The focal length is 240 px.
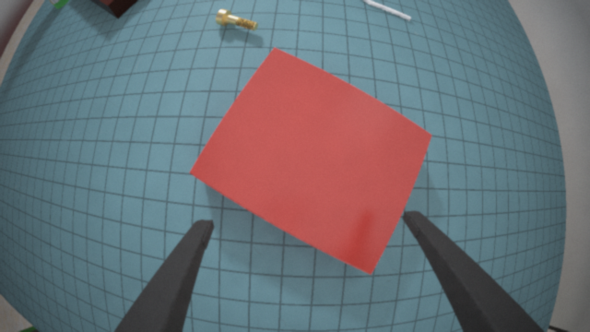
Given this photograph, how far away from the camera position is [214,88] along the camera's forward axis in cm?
16.9

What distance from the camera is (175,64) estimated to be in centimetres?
17.2

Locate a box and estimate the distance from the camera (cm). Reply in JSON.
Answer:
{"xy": [315, 159], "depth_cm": 13.4}

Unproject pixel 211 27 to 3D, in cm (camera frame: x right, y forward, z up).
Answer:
(-7.6, 18.0, 12.6)

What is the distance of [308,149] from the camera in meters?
0.14

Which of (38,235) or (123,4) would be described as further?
(123,4)

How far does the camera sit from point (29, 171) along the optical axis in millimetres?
147

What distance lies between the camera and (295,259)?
5.90 inches

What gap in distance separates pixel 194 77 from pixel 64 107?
0.17 metres

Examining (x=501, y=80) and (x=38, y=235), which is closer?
(x=38, y=235)

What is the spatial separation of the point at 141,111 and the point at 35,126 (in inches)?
7.22

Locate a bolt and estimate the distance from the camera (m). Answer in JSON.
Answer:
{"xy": [227, 18], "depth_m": 0.170}

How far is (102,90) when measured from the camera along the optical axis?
0.17 metres

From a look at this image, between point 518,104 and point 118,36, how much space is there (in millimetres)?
461

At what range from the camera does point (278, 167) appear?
0.13 metres

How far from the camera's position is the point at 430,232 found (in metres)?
0.08

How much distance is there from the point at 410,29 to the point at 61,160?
1.219ft

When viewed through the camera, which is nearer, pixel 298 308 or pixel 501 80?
pixel 298 308

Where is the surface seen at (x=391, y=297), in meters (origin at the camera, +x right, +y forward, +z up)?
(0.071, 0.147, -0.097)
